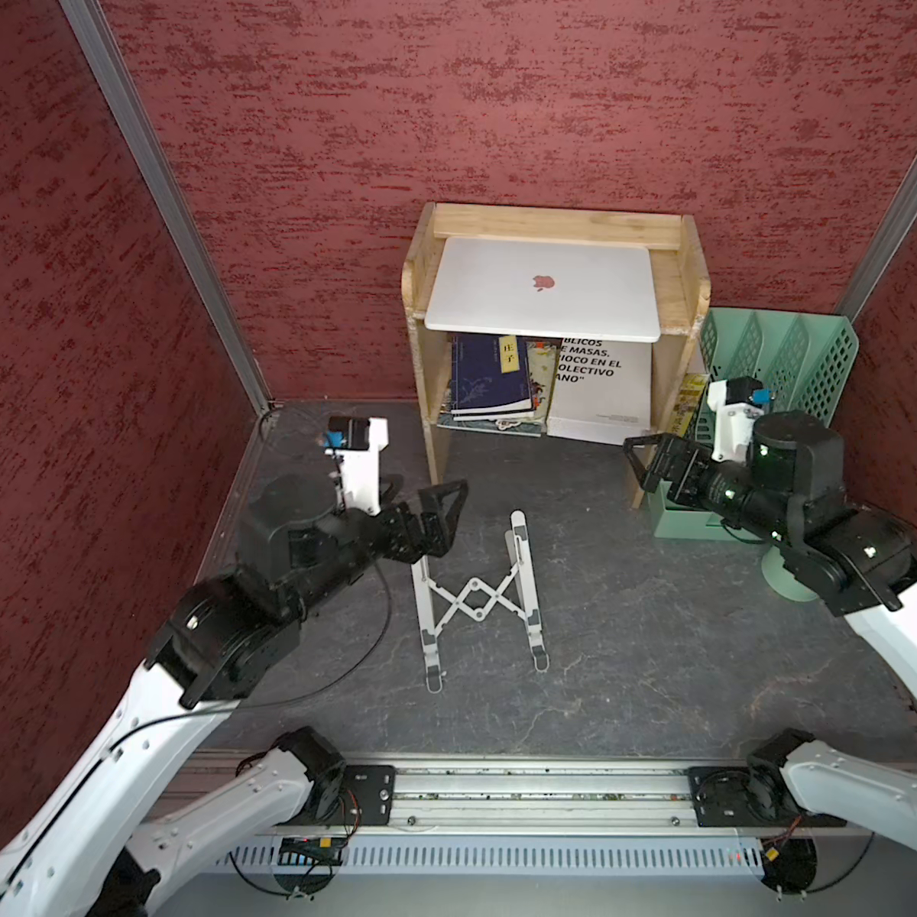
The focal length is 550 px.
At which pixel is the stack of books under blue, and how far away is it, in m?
(500, 383), 0.923 m
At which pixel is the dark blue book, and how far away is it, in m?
(490, 371), 0.950 m
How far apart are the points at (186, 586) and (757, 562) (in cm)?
102.8
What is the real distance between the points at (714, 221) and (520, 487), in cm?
58.1
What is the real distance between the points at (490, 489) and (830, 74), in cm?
83.3
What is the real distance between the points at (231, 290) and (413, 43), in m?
0.558
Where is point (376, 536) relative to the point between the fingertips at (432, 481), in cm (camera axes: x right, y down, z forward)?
-4.0, 4.7, -9.9
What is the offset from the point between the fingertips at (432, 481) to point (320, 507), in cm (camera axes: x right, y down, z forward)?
-6.0, 1.1, -19.5
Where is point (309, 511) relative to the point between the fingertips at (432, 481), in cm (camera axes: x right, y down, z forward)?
-6.7, 1.3, -19.9
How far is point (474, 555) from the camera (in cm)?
99.7
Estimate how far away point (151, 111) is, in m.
0.816
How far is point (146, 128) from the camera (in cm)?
81.7
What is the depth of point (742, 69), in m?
0.767
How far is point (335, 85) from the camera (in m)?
0.785
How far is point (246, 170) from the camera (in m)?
0.880
